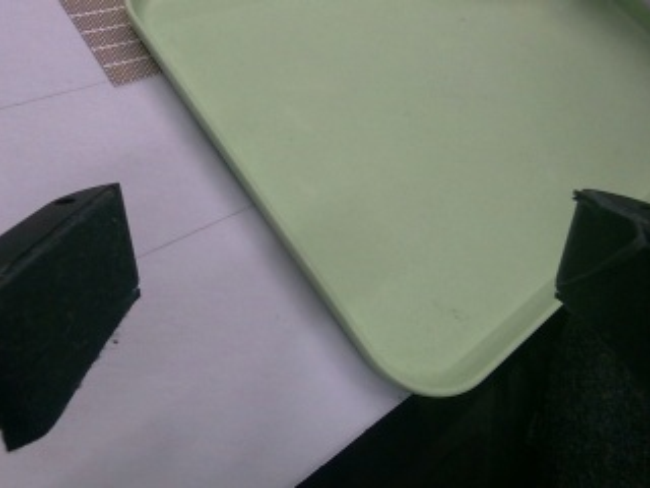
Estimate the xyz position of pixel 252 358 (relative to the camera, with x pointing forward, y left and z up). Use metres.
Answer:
(0.173, 0.028, -0.045)

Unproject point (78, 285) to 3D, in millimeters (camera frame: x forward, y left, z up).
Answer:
(72, 41, -7)

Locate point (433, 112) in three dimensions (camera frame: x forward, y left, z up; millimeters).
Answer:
(258, -63, 77)

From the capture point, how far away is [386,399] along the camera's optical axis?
180 mm

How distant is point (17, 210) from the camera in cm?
17.4

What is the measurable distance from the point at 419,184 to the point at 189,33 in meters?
0.148

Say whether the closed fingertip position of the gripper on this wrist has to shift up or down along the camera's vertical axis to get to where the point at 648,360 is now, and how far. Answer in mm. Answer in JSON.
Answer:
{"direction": "down", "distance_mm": 23}

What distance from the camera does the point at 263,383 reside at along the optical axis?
0.170 metres

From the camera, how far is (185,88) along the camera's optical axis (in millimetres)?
211

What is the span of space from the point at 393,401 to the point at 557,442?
11.5 cm

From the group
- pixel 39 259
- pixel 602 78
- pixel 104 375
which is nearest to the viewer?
pixel 39 259

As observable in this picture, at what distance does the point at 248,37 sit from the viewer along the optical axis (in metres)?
0.246

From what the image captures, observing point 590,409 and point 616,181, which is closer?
point 590,409

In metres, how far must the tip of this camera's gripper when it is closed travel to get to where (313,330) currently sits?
0.087

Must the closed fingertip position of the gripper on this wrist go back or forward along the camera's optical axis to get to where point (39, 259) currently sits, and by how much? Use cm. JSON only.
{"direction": "back", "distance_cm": 4.5}

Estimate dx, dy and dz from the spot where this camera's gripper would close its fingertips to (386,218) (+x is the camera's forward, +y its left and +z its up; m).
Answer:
(0.109, -0.027, 0.008)

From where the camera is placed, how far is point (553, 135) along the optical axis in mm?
278

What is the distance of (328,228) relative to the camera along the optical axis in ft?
0.673

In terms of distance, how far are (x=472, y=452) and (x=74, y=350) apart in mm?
234

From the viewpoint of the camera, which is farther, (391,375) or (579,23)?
(579,23)

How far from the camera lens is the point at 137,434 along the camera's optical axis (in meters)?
0.151

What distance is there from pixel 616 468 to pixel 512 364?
0.226 ft

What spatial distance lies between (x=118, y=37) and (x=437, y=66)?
18.6 cm

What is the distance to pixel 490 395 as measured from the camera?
0.257m

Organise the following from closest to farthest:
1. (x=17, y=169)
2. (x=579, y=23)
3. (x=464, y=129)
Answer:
(x=17, y=169) → (x=464, y=129) → (x=579, y=23)

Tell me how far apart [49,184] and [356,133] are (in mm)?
147

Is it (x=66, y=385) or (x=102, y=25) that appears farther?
(x=102, y=25)
